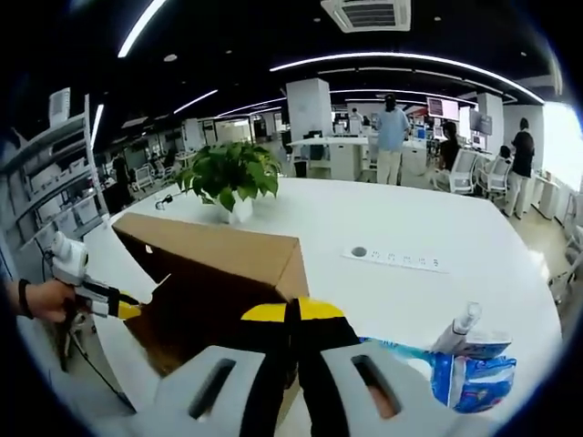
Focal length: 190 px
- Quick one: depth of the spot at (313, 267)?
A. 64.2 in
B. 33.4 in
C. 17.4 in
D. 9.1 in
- C.
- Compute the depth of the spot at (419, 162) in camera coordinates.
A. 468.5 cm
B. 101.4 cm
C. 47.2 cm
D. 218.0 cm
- D.
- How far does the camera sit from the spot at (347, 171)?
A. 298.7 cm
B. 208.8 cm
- A.
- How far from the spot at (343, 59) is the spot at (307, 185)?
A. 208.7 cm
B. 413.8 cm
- B.
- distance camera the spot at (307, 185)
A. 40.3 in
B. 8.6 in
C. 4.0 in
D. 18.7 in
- A.
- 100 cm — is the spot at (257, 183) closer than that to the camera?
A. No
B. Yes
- B.
